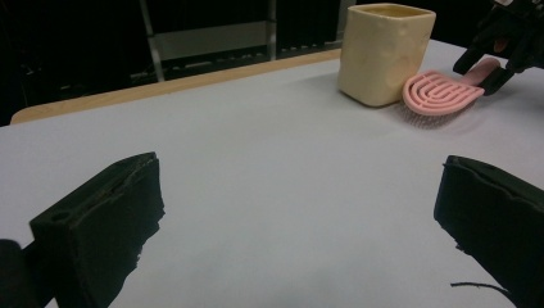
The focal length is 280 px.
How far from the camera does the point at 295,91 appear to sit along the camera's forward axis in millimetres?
408

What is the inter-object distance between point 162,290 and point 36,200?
0.15 m

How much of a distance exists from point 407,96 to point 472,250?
0.29 m

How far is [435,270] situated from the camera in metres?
0.19

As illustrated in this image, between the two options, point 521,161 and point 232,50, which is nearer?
point 521,161

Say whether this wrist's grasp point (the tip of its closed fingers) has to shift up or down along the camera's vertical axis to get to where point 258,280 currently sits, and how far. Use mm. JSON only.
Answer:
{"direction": "down", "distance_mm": 74}

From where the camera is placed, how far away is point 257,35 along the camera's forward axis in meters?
1.81

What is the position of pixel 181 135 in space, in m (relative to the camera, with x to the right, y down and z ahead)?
(-0.101, -0.022, 0.312)

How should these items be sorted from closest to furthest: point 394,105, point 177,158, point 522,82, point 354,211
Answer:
point 354,211, point 177,158, point 394,105, point 522,82

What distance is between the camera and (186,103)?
0.37 m

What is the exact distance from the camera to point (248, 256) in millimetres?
194

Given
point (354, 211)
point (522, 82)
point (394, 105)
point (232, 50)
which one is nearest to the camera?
point (354, 211)

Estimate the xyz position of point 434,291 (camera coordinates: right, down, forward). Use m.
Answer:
(0.103, 0.087, 0.175)

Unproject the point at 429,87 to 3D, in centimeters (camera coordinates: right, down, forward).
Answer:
(19.6, -8.3, 34.6)

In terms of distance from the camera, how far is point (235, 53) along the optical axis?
2073 millimetres

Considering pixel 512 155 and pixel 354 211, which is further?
pixel 512 155

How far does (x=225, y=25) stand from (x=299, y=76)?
58.75 inches

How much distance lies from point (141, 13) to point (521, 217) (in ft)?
5.78

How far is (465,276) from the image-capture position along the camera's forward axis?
0.18 m

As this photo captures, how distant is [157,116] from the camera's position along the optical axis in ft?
1.14

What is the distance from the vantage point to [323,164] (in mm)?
274

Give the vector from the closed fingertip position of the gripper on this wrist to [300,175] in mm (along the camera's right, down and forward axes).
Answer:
(17, 12, 148)

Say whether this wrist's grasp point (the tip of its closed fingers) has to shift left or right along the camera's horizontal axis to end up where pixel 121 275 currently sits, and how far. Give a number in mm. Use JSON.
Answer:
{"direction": "left", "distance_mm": 46}

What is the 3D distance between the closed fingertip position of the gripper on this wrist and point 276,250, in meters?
0.10

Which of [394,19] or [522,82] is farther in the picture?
[522,82]

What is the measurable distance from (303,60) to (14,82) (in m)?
1.18

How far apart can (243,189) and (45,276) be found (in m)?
0.19
